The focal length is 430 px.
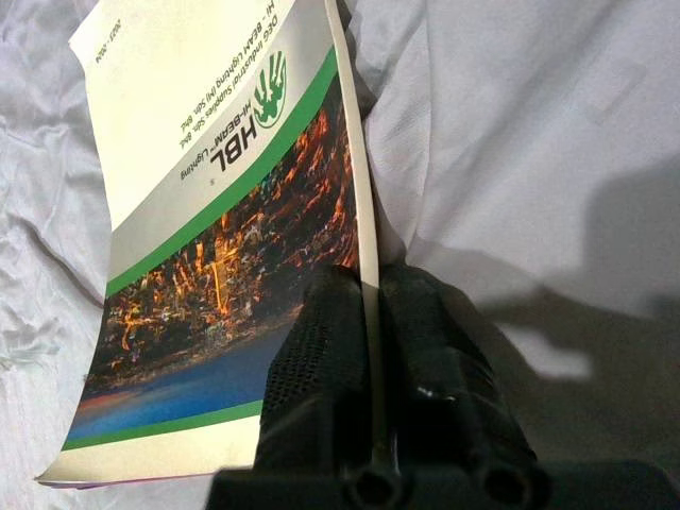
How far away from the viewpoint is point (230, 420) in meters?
0.128

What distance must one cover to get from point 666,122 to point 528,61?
0.086 ft

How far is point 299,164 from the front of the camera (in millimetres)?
123

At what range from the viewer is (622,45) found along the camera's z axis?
7.5 centimetres

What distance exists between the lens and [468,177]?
93 mm

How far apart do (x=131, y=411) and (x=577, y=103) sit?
0.607ft

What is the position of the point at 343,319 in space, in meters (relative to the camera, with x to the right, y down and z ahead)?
(0.001, 0.012, 0.074)

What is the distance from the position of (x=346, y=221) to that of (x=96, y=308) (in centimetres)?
19.8

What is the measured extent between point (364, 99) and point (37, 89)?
0.973 ft

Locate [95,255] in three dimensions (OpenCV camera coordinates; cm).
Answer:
(-13.9, 0.2, 24.4)

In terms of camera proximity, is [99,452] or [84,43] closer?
[99,452]

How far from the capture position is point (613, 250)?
0.079 meters

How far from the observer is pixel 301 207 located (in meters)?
0.122

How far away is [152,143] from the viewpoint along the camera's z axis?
192mm

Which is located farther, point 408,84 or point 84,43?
point 84,43

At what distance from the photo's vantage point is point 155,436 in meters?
0.156

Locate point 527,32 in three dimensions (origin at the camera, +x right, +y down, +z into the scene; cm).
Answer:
(3.6, -4.2, 8.2)

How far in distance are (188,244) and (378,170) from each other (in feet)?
0.306

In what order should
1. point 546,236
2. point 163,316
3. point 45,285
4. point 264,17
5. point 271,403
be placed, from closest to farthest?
point 271,403
point 546,236
point 264,17
point 163,316
point 45,285

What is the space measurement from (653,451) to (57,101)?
339 millimetres

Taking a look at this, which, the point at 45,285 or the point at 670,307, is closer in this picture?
the point at 670,307

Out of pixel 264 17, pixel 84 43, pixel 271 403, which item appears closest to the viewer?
pixel 271 403

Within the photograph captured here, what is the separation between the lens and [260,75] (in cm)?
13.7
